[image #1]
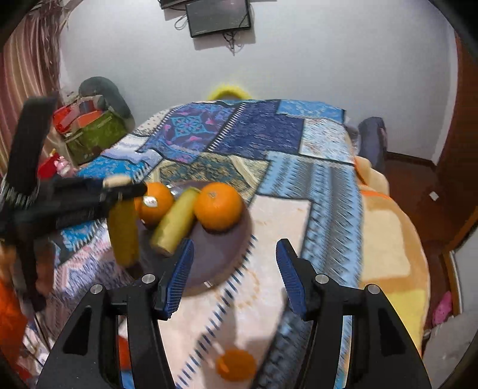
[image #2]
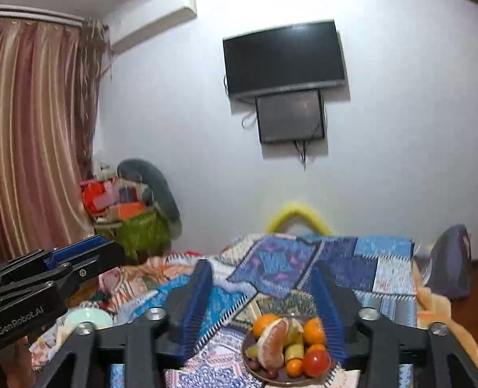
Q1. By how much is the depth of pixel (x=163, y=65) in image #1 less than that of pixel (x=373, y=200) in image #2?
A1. 33.7 centimetres

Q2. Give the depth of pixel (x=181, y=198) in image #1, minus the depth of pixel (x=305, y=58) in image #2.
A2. -100.8 centimetres

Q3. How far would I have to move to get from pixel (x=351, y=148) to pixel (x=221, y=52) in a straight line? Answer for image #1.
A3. 108.7 centimetres

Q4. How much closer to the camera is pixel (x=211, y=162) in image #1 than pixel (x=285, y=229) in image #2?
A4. 121.1 centimetres

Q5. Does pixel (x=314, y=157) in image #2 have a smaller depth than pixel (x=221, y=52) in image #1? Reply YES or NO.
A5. NO

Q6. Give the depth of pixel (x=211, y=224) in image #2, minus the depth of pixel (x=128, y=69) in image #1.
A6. 77.5 centimetres

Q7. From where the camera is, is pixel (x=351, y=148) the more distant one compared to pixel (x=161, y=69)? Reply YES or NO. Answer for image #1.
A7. NO

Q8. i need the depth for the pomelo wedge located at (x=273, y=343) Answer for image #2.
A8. 37.0 centimetres

